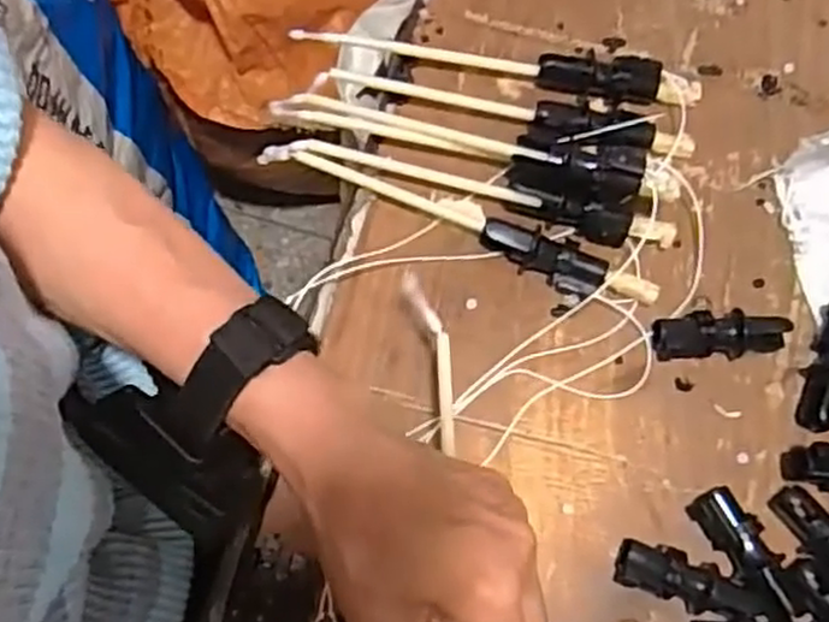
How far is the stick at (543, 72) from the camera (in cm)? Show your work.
Endpoints: (300, 41), (676, 73)
True size ≈ 21.1 cm
Size in pixels = √((676 − 300)² + (73 − 41)²) = 377 px
Focal length ≈ 850 px
Depth = focal length × true size ÷ size in pixels = 850 × 21.1 ÷ 377 = 47.6 cm
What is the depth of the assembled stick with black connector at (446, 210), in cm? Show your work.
Endpoints: (300, 139), (651, 303)
True size ≈ 20.5 cm
Size in pixels = √((651 − 300)² + (303 − 139)²) = 387 px
Depth = focal length × true size ÷ size in pixels = 850 × 20.5 ÷ 387 = 45.0 cm
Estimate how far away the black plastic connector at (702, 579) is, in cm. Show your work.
Endpoints: (616, 556), (771, 615)
True size ≈ 7.9 cm
Size in pixels = √((771 − 616)² + (615 − 556)²) = 166 px
Depth = focal length × true size ÷ size in pixels = 850 × 7.9 ÷ 166 = 40.5 cm
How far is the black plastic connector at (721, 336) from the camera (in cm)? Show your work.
Endpoints: (649, 333), (793, 329)
True size ≈ 7.4 cm
Size in pixels = √((793 − 649)² + (333 − 329)²) = 144 px
Depth = focal length × true size ÷ size in pixels = 850 × 7.4 ÷ 144 = 43.7 cm
